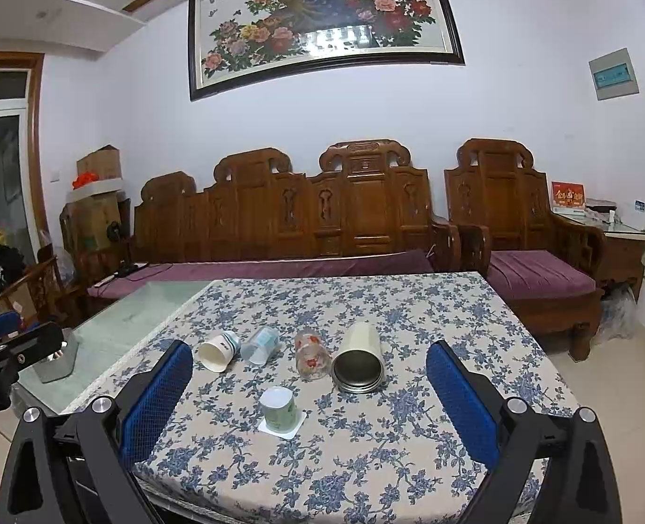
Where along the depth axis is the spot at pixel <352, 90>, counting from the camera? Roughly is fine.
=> Maybe 150 centimeters.
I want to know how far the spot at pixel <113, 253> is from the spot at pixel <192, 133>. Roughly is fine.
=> Somewhere around 104 centimeters.
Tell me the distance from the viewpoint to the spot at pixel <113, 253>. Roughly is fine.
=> It's about 172 centimeters away.
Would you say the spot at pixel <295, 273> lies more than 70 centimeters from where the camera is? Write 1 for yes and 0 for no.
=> 1
